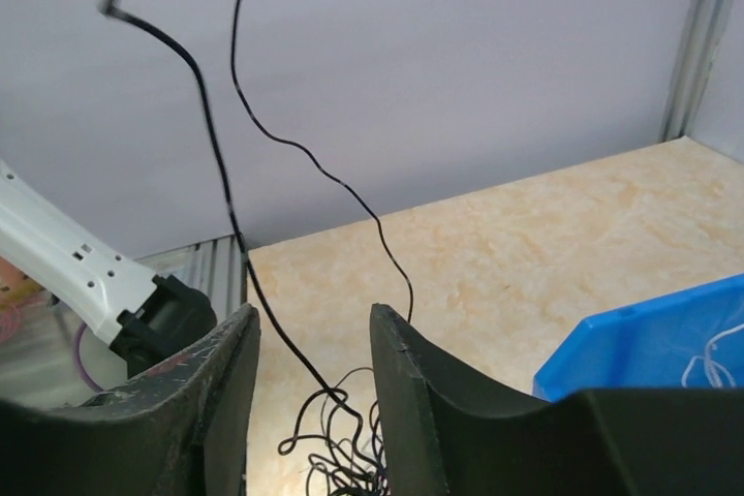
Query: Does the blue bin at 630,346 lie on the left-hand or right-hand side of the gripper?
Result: Right
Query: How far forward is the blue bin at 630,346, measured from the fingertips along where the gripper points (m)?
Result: 0.084m
